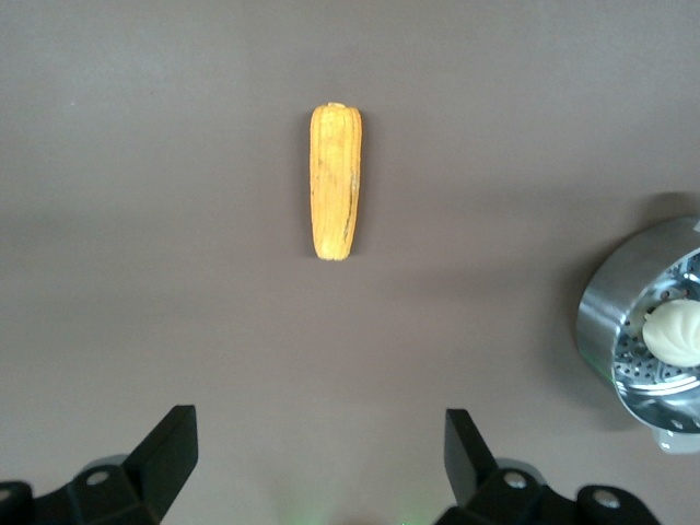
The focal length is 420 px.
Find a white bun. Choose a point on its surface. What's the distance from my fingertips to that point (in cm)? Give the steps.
Where the fingertips would meet: pixel (324, 418), depth ≈ 16.4 cm
White bun: pixel (678, 330), depth ≈ 47.6 cm
Forward = object depth − fingertip depth = 47.6 − 16.4 = 31.2 cm
Right of the fingertips ≈ 38.1 cm
Down from the fingertips ≈ 1.6 cm
Total distance = √(forward² + right² + down²) = √(31.2² + 38.1² + 1.6²) = 49.3 cm
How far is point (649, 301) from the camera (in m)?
0.51
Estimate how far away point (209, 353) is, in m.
0.52
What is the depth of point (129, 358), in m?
0.52
